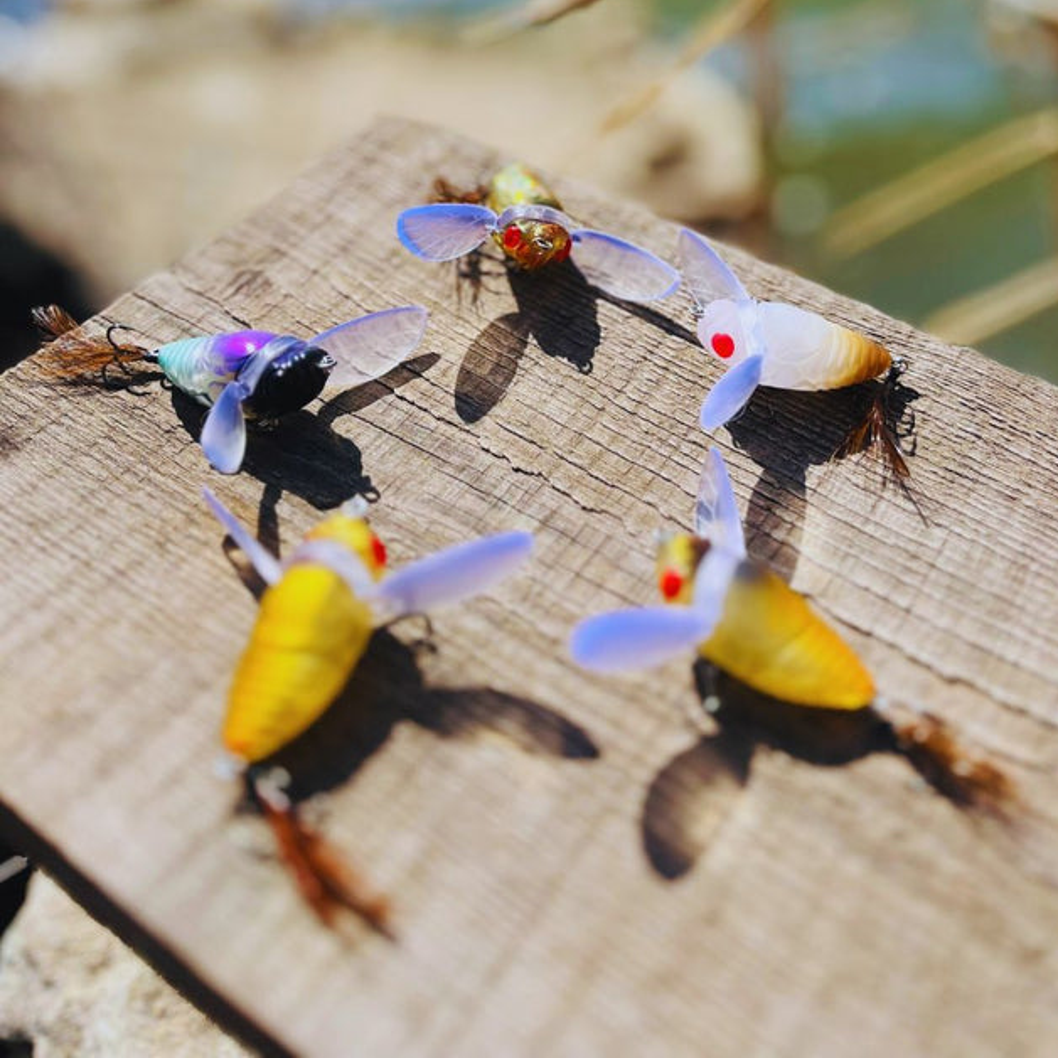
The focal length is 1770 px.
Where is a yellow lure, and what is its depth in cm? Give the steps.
Position in the image: (336, 619)
Edges: (228, 696), (521, 531)
Apparent size = sqrt((521 - 228)^2 + (696 - 531)^2) = 336 px
True size ≈ 4.9 cm
Depth = focal length * true size / apparent size = 1770 * 4.9 / 336 = 25.8 cm
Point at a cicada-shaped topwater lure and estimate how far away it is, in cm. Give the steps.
Position in the image: (764, 641)
Edges: (659, 573), (1009, 792)
Apparent size = sqrt((1009 - 659)^2 + (792 - 573)^2) = 413 px
True size ≈ 6.0 cm
Depth = focal length * true size / apparent size = 1770 * 6.0 / 413 = 25.7 cm
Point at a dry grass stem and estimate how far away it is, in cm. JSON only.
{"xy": [949, 181], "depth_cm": 48.9}
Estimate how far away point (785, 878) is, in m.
0.24
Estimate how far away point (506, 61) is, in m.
1.10
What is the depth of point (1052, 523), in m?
0.28
